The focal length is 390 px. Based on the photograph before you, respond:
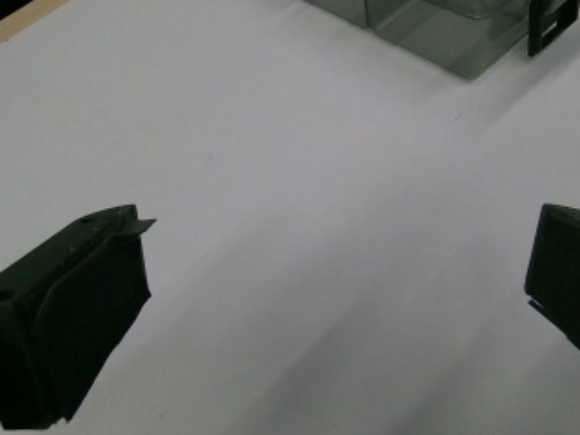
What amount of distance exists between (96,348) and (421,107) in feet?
0.502

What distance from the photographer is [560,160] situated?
141 millimetres

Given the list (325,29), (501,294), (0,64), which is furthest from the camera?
(0,64)

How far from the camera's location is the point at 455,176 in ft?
0.490

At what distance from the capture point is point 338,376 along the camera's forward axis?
0.412ft

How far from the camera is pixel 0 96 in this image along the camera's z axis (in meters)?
0.263

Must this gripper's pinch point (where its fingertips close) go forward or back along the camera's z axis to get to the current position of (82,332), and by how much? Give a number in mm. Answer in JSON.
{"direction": "back", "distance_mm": 42}

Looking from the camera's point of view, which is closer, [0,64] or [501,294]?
[501,294]

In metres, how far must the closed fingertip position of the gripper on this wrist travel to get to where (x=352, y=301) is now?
0.038

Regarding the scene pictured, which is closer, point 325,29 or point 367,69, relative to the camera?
point 367,69

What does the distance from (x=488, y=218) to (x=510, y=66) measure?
79 mm

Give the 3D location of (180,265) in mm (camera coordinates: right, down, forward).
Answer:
(-44, 20, 163)

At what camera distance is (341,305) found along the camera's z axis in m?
0.137

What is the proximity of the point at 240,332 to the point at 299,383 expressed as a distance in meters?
0.028

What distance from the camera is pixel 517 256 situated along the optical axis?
0.129 meters

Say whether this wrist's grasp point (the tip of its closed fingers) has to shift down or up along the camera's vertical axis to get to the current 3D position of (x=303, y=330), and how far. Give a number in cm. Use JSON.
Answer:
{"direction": "down", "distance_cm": 3.7}

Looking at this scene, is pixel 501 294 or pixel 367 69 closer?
pixel 501 294

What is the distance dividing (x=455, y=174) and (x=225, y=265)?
97mm

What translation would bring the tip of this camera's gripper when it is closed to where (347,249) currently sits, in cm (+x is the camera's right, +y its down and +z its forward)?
(0.6, 1.0, 3.6)

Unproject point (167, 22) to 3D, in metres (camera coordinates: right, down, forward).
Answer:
(-0.079, -0.127, 0.259)

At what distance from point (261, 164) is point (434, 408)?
4.60 inches

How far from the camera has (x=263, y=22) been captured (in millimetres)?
233

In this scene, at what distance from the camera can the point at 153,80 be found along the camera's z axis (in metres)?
0.231

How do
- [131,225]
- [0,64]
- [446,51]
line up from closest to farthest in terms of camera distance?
[131,225], [446,51], [0,64]

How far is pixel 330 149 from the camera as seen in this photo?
17.2cm

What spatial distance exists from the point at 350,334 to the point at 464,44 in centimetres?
12.5

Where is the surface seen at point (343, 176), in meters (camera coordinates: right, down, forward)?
(0.022, -0.017, 0.163)
